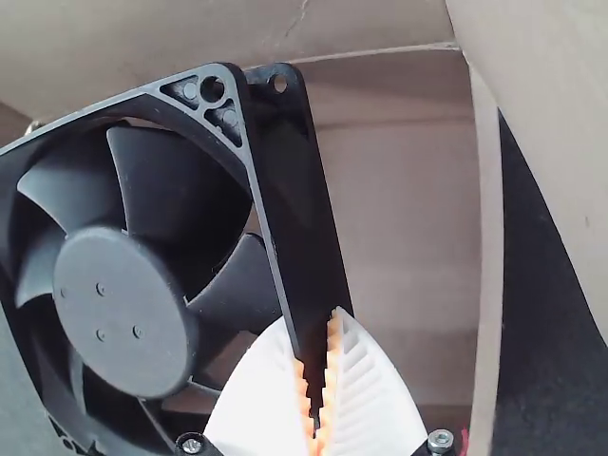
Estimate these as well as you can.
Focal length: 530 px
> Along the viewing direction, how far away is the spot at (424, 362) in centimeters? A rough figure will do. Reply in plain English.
23 cm or so.
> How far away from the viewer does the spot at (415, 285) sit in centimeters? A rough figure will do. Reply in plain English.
Around 23 cm.
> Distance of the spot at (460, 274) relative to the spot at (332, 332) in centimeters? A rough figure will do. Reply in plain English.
Roughly 11 cm.
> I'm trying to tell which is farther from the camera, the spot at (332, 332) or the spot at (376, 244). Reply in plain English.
Looks like the spot at (376, 244).
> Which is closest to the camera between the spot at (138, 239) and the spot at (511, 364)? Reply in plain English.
That would be the spot at (138, 239).
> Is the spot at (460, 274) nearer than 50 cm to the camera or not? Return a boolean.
true
